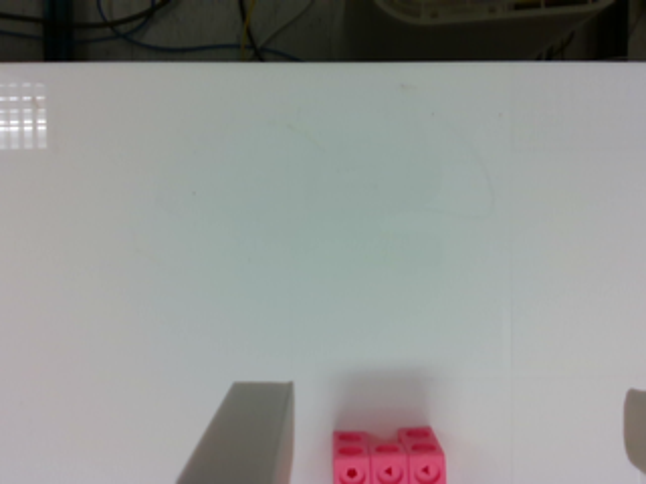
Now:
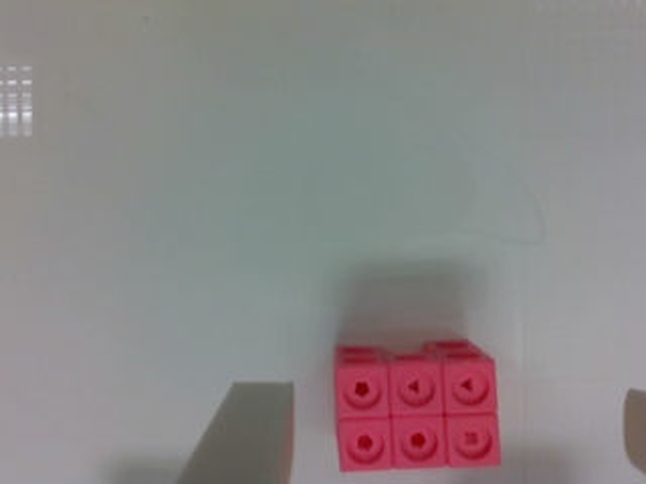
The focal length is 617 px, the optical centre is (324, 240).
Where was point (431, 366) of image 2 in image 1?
[400, 457]
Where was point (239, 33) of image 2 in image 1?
[264, 203]
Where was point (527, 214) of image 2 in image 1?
[474, 336]
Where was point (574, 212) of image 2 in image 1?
[508, 335]
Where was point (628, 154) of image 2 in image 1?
[548, 293]
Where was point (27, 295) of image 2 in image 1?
[108, 393]
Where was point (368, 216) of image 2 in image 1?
[358, 336]
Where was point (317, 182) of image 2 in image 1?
[321, 311]
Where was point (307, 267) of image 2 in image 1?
[313, 373]
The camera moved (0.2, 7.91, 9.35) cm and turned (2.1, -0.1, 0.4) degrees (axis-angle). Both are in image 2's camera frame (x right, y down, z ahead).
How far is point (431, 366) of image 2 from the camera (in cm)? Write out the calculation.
In image 1: (400, 457)
Lens distortion: small
Without the rotation = (400, 457) rotated by (-2.1, 0.1, -0.4) degrees = (404, 482)
Shift in y = 482 - 366 = 116 px
Pixels from centre = 482 - 240 = 242 px
Depth = (focal length * move down - pixels from centre * move ahead) / shift = (617 * 7.91 - 242 * 9.35) / 116 = (4880.47 - 2262.7) / 116 = 2617.77 / 116 = 22.6 cm
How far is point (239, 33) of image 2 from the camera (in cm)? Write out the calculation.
In image 1: (264, 203)
Lens distortion: small
Without the rotation = (264, 203) rotated by (-2.1, 0.1, -0.4) degrees = (265, 226)
Shift in y = 226 - 33 = 193 px
Pixels from centre = 226 - 240 = -14 px
Depth = (focal length * move down - pixels from centre * move ahead) / shift = (617 * 7.91 - (-14) * 9.35) / 193 = (4880.47 - (-130.9)) / 193 = 5011.37 / 193 = 26.0 cm
